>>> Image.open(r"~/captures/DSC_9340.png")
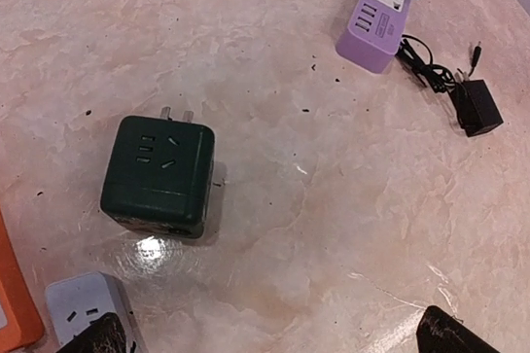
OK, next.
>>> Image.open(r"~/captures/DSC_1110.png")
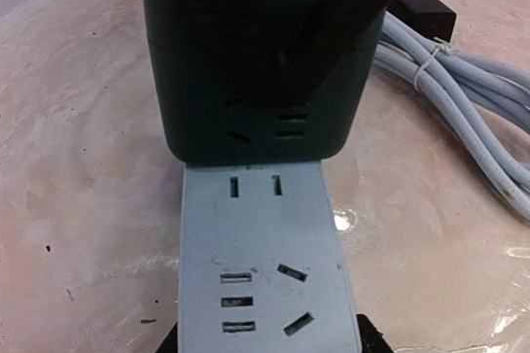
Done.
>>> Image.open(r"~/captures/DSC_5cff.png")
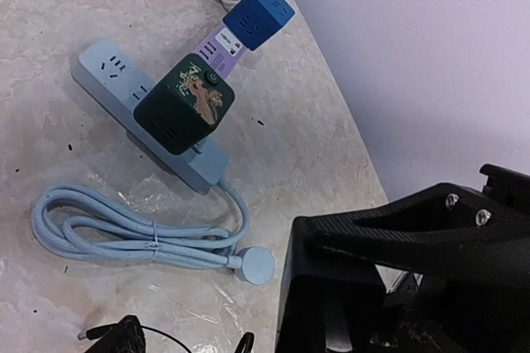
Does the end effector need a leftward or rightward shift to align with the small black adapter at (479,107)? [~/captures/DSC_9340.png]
right
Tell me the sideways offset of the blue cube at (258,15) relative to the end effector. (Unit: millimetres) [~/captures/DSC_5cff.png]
left 9
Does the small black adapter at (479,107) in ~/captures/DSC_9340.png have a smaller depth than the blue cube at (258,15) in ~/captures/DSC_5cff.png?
yes
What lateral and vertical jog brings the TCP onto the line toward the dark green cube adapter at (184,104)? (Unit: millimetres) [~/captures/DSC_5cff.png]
left 61, up 17
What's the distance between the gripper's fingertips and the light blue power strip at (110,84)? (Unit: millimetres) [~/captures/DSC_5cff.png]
253
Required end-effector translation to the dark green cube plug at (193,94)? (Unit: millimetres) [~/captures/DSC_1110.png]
left 20, up 65, forward 21
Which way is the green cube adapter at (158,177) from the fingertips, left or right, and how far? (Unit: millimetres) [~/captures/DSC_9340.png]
left 57
